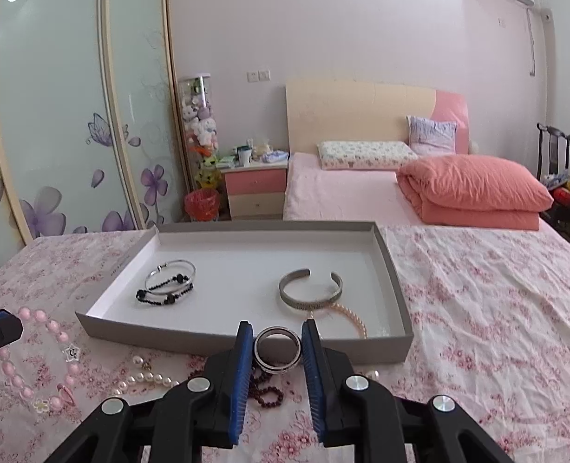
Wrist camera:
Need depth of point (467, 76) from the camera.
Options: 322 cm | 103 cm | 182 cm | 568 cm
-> 182 cm
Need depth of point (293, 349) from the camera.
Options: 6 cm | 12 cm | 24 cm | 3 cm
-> 12 cm
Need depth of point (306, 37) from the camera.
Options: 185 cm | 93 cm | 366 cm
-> 185 cm
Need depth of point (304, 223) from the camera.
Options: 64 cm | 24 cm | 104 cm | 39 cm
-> 39 cm
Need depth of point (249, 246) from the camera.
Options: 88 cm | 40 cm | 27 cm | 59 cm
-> 40 cm
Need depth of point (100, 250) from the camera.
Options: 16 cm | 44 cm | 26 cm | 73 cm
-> 44 cm
